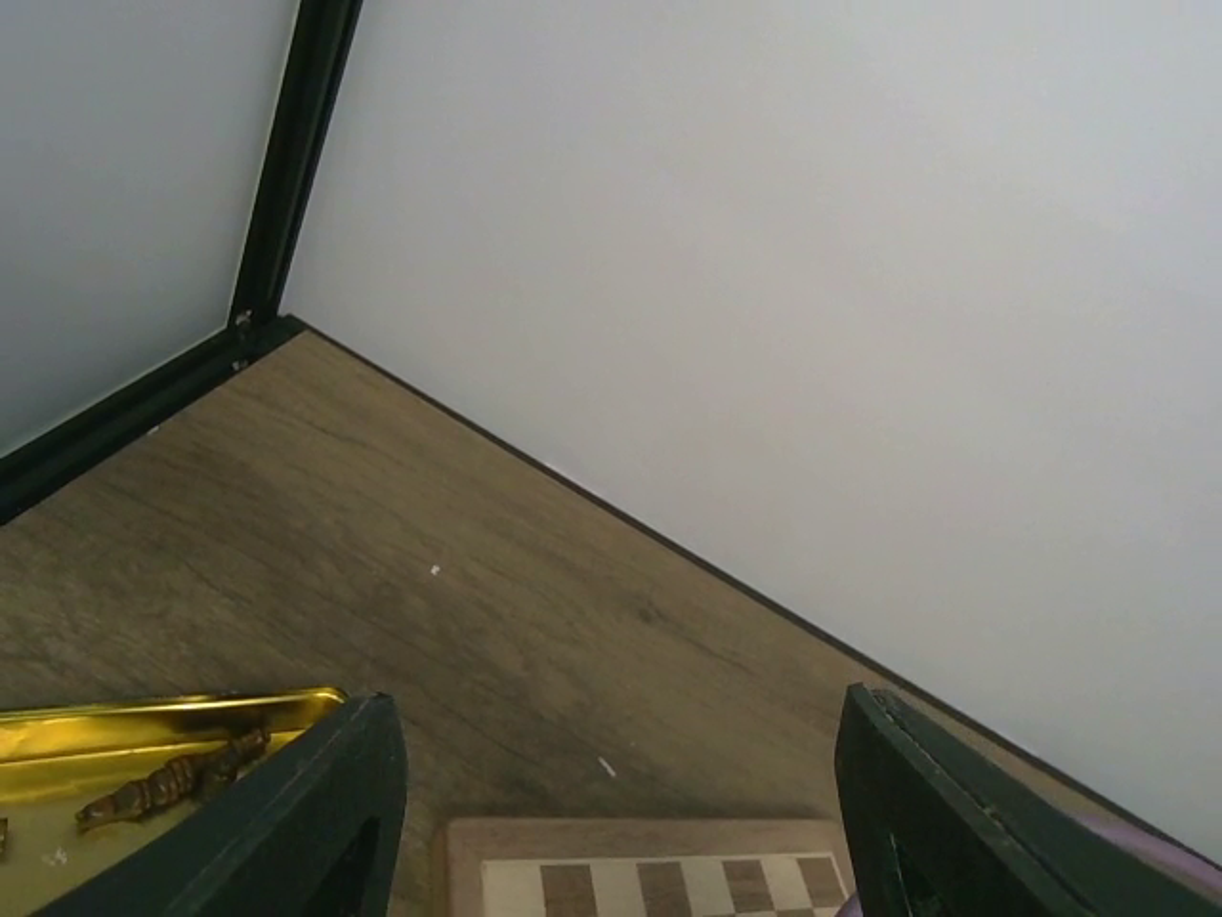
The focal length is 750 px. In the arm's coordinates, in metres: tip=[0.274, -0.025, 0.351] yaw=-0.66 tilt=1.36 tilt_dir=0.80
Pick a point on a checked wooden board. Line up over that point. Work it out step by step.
Checked wooden board: at (510, 868)
Going straight down, the gripper lands: below the image
Error right in the image ≈ 0.101 m
Error up in the image ≈ 0.123 m
Image right, in the arm's axes = (cos(yaw), sin(yaw)) = (cos(-0.66), sin(-0.66)) = (0.790, -0.613)
Image up, in the arm's axes = (-sin(yaw), cos(yaw)) = (0.613, 0.790)
Move = error right · image right + error up · image up = 0.101 · (0.790, -0.613) + 0.123 · (0.613, 0.790) = (0.155, 0.035) m
Target = tip + move = (0.274, -0.025) + (0.155, 0.035) = (0.429, 0.010) m
Distance to move = √(0.155² + 0.035²) = 0.159 m
Lined up before the move (within 0.02 m)? 0.159 ≥ 0.02, so no
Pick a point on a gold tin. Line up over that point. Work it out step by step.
Gold tin: at (65, 755)
Going straight down, the gripper lands: below the image
Error right in the image ≈ -0.119 m
Error up in the image ≈ 0.134 m
Image right, in the arm's axes = (cos(yaw), sin(yaw)) = (cos(-0.66), sin(-0.66)) = (0.790, -0.613)
Image up, in the arm's axes = (-sin(yaw), cos(yaw)) = (0.613, 0.790)
Move = error right · image right + error up · image up = -0.119 · (0.790, -0.613) + 0.134 · (0.613, 0.790) = (-0.012, 0.179) m
Target = tip + move = (0.274, -0.025) + (-0.012, 0.179) = (0.262, 0.154) m
Distance to move = √((-0.012)² + 0.179²) = 0.179 m
Lined up before the move (within 0.02 m)? 0.179 ≥ 0.02, so no
